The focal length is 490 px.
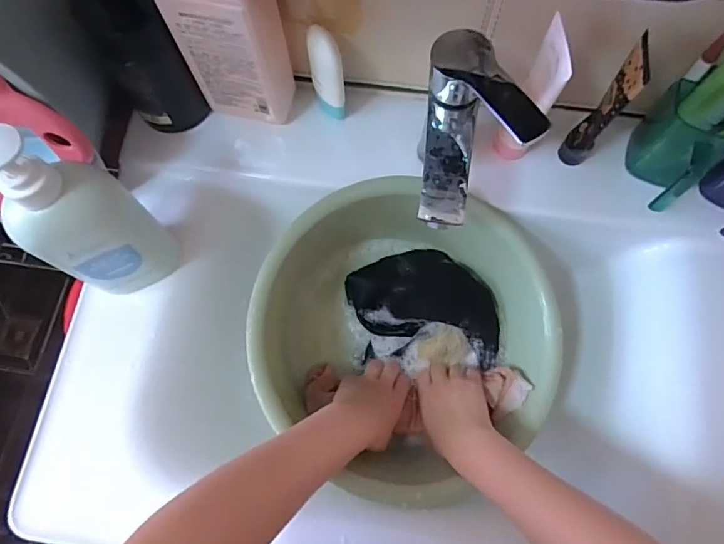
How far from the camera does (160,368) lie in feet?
1.63

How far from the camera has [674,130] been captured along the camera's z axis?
450 millimetres

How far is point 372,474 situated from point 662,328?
0.33m

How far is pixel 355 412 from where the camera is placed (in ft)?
1.43

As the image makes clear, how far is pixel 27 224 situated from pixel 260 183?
243 millimetres

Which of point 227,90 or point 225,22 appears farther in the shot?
point 227,90

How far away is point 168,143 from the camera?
538 mm

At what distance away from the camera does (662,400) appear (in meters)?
0.49

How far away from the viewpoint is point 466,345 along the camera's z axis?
0.56m

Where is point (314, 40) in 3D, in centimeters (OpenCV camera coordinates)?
(-4.5, -21.6, 45.6)

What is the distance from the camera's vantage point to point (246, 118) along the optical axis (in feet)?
1.80

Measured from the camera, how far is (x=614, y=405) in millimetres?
520

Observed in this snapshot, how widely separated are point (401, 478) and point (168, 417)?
23.6 cm

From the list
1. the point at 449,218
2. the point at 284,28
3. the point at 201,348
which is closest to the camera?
the point at 449,218

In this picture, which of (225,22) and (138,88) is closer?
(225,22)

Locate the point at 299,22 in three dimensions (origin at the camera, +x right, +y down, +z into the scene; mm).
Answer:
(-61, -244, 477)

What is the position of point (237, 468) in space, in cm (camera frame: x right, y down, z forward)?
(-8.6, 13.6, 33.8)

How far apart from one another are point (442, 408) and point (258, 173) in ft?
1.07

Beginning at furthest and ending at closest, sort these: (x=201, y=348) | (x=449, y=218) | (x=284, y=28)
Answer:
(x=201, y=348)
(x=284, y=28)
(x=449, y=218)

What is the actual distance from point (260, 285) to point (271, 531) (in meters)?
0.20

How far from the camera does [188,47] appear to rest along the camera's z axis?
17.52 inches

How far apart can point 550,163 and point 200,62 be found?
0.38 m

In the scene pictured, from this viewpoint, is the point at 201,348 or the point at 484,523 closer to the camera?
the point at 484,523
